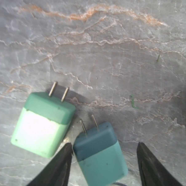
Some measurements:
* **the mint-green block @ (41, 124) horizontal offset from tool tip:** 5.6 centimeters left
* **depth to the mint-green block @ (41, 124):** 9.2 centimeters
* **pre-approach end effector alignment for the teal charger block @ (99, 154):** 0.4 centimeters left and 0.2 centimeters down
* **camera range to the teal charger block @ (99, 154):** 9.4 centimeters
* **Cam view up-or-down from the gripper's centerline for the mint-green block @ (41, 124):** up
